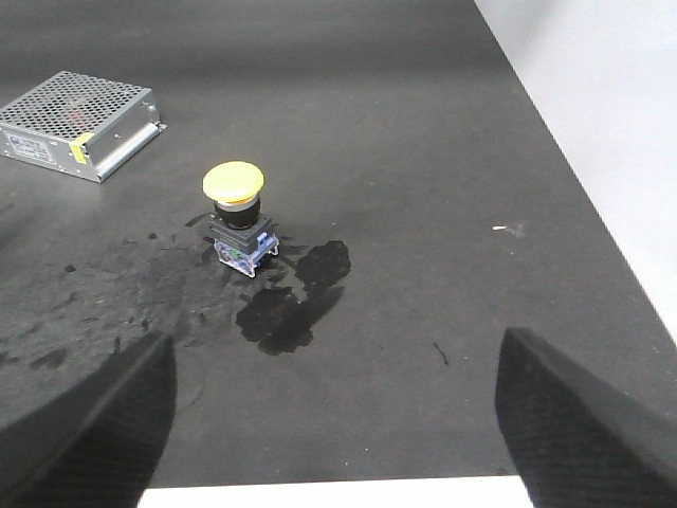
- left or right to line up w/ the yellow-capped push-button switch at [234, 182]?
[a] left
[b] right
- [a] left
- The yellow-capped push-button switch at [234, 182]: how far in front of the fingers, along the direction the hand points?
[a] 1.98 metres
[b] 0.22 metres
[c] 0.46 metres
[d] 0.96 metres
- [b] 0.22 metres
